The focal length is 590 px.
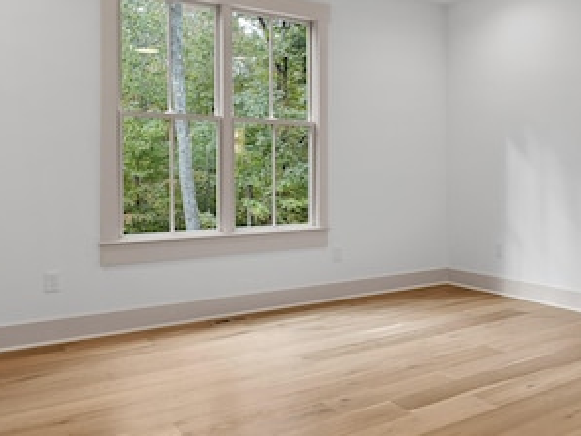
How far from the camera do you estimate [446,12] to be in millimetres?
5566

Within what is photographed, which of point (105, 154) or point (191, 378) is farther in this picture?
point (105, 154)

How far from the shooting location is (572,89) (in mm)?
4348

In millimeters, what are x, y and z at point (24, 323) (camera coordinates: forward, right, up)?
(4186, -1605, -641)

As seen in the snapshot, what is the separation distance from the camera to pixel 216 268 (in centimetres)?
473

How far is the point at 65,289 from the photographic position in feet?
14.1

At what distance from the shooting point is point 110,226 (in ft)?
14.3

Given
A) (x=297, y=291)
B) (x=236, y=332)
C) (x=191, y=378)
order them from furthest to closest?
(x=297, y=291) > (x=236, y=332) > (x=191, y=378)

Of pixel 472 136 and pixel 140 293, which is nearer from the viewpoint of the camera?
pixel 140 293

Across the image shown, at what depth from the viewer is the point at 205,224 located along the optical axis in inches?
188

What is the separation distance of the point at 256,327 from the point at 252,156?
138cm

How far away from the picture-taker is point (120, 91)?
14.5 ft

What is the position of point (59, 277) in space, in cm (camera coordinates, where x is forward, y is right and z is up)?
(427, -144, -37)

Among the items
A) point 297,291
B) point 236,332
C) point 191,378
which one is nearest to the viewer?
point 191,378

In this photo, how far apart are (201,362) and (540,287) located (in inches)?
109

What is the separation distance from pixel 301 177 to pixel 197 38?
1383 mm

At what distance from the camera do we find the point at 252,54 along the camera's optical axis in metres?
4.90

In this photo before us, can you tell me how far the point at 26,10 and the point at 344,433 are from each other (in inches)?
129

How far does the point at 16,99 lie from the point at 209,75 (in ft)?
4.22

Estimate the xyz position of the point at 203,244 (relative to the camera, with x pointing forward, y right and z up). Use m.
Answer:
(4.66, -0.61, -0.19)

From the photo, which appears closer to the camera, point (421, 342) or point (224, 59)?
point (421, 342)

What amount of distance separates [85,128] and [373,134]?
2.33 metres

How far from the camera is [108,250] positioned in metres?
4.38
